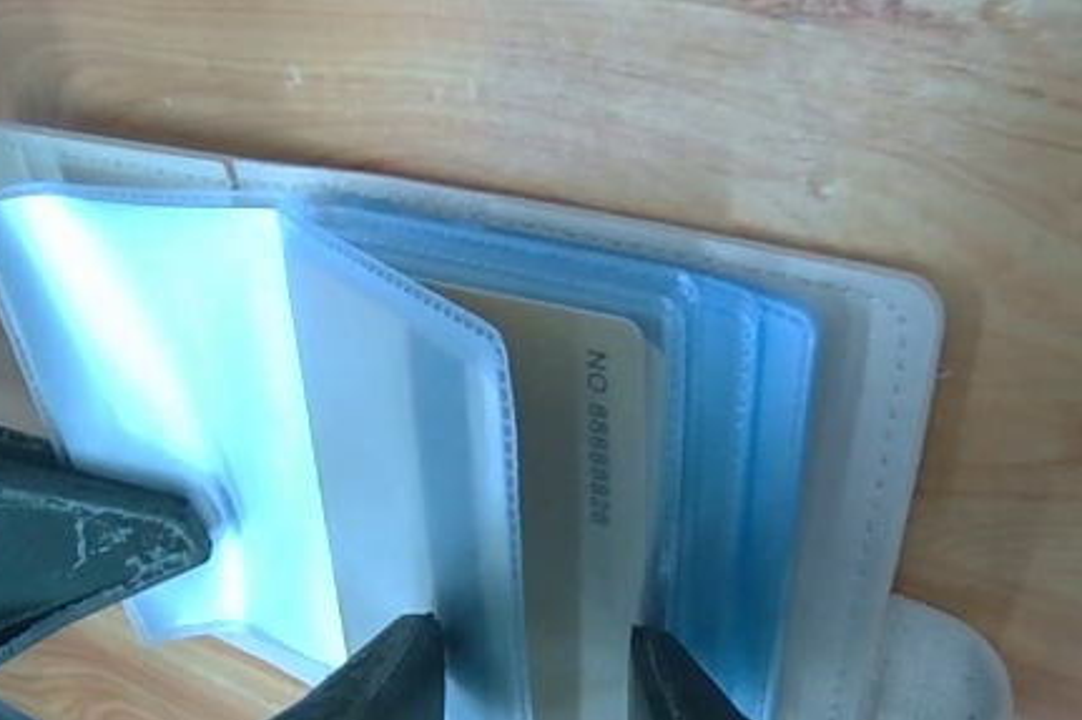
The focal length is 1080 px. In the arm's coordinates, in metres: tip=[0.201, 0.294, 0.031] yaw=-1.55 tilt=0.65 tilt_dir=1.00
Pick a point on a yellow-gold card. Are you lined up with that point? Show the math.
Yellow-gold card: pixel (606, 548)
Where the gripper would land if lowered vertically: (531, 643)
Offset right in the image ≈ 0.006 m
Offset up in the image ≈ 0.013 m
Image right, in the arm's axes = (cos(yaw), sin(yaw)) = (cos(-1.55), sin(-1.55)) = (0.021, -1.000)
Image up, in the arm's axes = (-sin(yaw), cos(yaw)) = (1.000, 0.021)
Move = offset right * image right + offset up * image up = 0.006 * (0.021, -1.000) + 0.013 * (1.000, 0.021) = (0.013, -0.006) m
Target = tip + move = (0.201, 0.294) + (0.013, -0.006) = (0.214, 0.288) m
Distance to move = sqrt(0.013^2 + (-0.006)^2) = 0.014 m
Lined up (within 0.02 m)? 0.014 < 0.02, so yes
